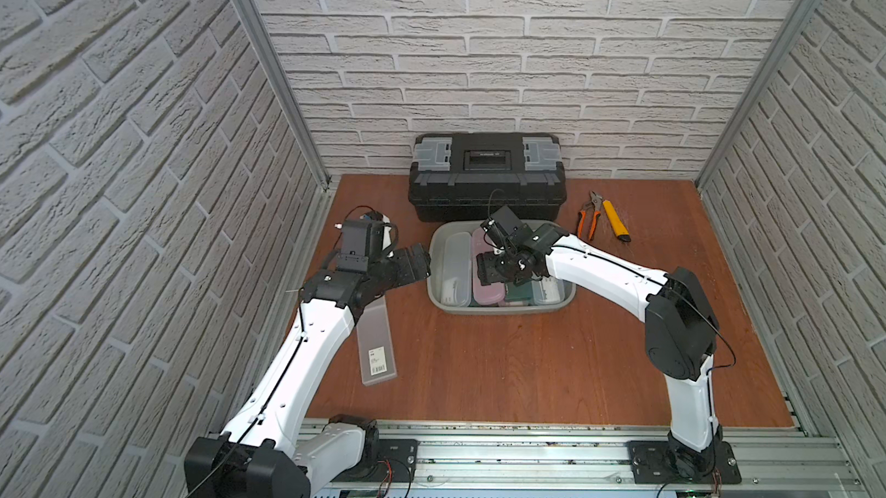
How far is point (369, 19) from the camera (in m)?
0.89
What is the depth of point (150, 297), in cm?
63.9
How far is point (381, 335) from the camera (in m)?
0.90
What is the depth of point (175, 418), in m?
0.70
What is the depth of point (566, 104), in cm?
107.6
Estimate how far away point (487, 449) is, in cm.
77.8
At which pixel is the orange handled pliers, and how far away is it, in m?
(595, 201), 1.171 m
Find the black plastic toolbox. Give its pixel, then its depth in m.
(495, 175), 0.998 m
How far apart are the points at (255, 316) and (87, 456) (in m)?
0.40
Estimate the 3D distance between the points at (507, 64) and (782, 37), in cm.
62.3
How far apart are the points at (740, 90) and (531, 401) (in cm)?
93.0
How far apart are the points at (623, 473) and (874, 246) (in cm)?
60.8
